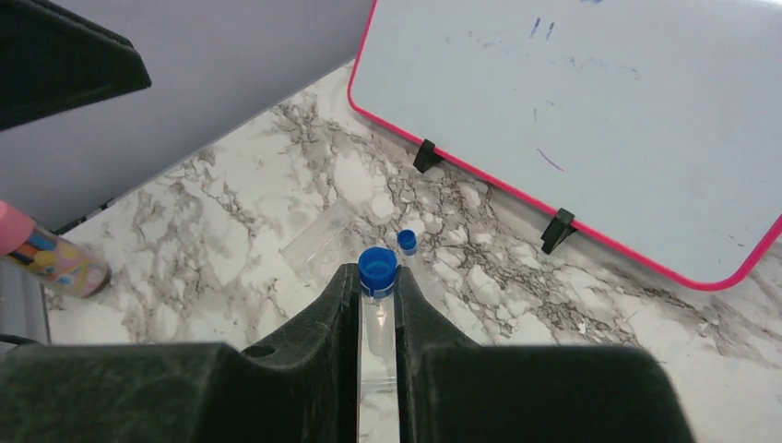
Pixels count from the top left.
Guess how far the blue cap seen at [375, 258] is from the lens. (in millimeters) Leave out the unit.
138
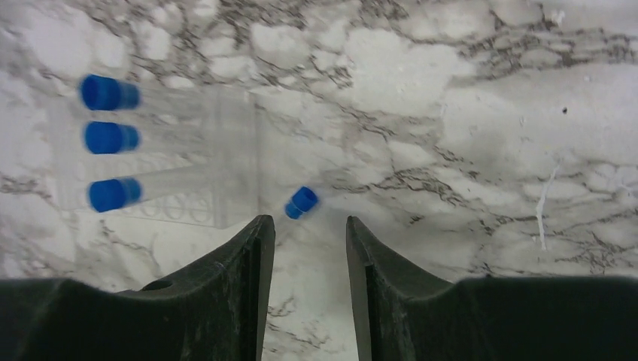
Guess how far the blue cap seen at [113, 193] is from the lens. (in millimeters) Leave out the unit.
128
